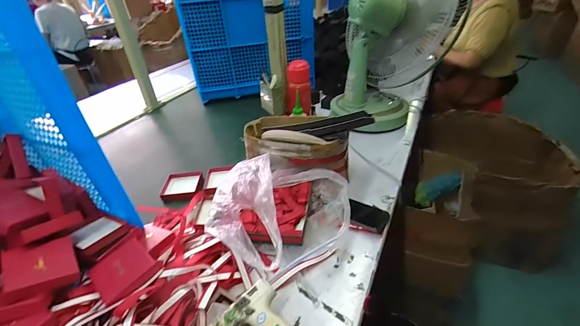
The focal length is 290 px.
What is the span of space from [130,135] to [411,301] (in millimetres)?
1216

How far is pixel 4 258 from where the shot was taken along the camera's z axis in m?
0.463

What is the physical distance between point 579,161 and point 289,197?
4.406 feet

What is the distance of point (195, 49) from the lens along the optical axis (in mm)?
1141

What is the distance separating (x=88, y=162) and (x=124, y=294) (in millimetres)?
244

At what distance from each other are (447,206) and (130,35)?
1.344 metres

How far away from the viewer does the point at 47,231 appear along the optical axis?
499 millimetres

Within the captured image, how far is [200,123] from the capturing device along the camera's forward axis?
3.764 ft

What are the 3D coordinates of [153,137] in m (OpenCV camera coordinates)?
(-0.517, -0.096, 1.106)

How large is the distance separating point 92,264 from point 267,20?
710mm

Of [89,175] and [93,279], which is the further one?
[89,175]

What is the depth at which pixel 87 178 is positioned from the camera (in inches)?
22.53

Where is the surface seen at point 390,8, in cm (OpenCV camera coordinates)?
(29.5, -45.1, 85.2)

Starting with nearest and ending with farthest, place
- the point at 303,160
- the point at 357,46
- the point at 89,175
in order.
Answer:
the point at 89,175, the point at 303,160, the point at 357,46

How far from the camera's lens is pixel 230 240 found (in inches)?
19.58

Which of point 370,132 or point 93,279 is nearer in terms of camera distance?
point 93,279

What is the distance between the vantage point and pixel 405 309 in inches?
42.57

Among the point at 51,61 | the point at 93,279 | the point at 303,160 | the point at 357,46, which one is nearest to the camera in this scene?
the point at 51,61

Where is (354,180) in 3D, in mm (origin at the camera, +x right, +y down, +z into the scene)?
(159, 43, 713)

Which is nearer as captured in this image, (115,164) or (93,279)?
(93,279)

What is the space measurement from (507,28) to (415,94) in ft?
2.097

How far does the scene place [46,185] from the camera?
513 mm

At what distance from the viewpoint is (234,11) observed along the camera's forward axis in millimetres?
1076
